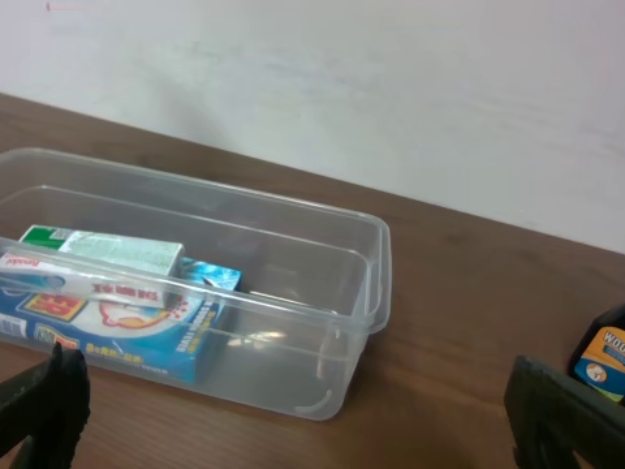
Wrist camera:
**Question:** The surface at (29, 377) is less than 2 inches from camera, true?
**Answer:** No.

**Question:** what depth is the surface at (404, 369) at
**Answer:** 13.0 inches.

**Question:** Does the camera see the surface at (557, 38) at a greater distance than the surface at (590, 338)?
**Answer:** Yes.

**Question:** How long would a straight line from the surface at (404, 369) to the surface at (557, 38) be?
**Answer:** 15.9 inches.

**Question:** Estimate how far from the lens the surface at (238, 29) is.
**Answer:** 22.6 inches.

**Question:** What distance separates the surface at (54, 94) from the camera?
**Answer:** 28.8 inches.

